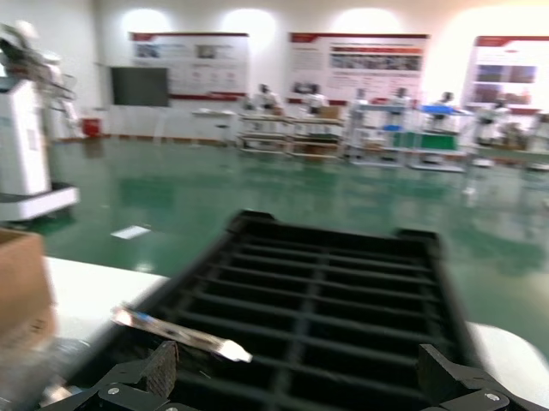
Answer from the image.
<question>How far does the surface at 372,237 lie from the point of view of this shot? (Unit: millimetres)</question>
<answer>Roughly 535 millimetres from the viewpoint.</answer>
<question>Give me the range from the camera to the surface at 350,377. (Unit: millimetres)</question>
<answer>The camera is 304 millimetres from the surface at 350,377.</answer>
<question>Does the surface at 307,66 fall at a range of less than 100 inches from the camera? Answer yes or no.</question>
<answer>No.</answer>
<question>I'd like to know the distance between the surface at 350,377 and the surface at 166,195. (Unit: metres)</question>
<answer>roughly 3.757 metres</answer>
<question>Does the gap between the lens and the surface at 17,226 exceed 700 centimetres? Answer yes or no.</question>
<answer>No.</answer>
